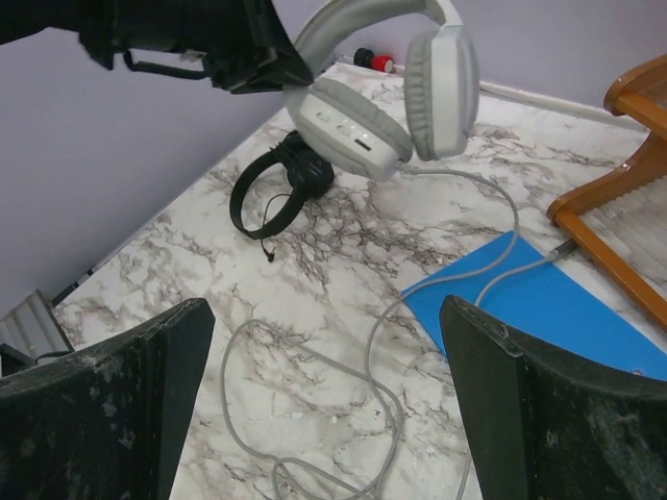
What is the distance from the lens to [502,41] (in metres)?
0.611

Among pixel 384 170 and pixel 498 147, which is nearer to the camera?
pixel 384 170

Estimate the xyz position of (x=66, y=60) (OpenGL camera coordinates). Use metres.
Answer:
(-0.384, 0.272, -0.572)

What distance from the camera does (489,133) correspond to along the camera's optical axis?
60.7cm

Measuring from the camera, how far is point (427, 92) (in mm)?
328

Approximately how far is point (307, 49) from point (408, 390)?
36.3 centimetres

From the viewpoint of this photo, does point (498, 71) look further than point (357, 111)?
Yes

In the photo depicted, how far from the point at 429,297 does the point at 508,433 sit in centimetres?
39.1

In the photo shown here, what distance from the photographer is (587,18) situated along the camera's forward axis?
19.99 inches

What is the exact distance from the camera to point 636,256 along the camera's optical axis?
1.426 ft

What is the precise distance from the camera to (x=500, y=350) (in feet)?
0.299

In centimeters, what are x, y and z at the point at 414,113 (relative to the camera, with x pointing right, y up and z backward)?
(6.5, 11.7, -34.0)

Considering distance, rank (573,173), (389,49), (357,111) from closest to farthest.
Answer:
(357,111), (573,173), (389,49)

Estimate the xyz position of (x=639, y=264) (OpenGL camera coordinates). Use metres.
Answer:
(0.322, -0.012, -0.430)

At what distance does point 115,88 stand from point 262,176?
26.0cm

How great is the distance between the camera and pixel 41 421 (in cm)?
6.6

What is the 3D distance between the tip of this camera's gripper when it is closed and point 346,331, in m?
0.342

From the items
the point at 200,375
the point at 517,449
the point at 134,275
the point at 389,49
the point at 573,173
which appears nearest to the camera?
the point at 517,449

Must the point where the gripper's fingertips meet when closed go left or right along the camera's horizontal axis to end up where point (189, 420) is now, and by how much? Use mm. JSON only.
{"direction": "left", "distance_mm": 40}

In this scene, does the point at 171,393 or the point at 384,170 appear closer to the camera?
the point at 171,393

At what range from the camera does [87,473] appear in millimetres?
77

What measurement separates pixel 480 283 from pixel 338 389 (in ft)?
0.651

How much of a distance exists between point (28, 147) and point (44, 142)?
0.021m

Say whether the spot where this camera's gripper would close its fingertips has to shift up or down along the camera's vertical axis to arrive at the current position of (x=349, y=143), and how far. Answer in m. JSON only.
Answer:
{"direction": "up", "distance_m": 0.110}

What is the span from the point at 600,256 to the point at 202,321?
430 millimetres

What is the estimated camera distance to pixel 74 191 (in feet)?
2.146

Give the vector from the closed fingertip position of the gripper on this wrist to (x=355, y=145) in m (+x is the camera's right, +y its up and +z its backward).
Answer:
(0.022, 0.108, -0.187)
